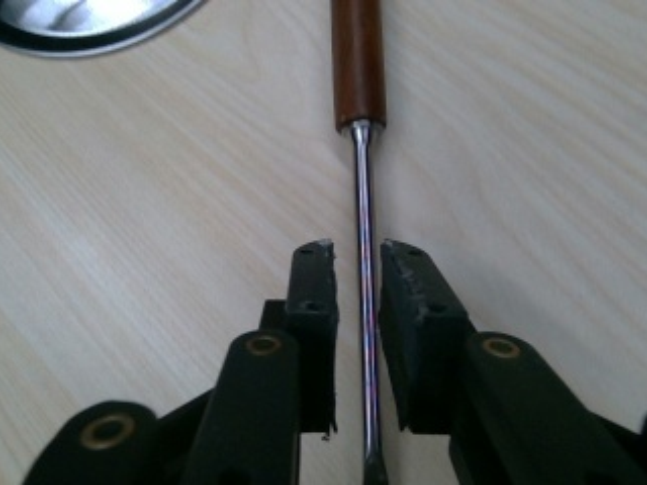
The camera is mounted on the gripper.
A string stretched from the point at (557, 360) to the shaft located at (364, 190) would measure 81 millimetres.
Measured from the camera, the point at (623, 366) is 138 millimetres away.
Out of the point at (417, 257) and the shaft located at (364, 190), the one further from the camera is the shaft located at (364, 190).
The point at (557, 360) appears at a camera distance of 140 millimetres.
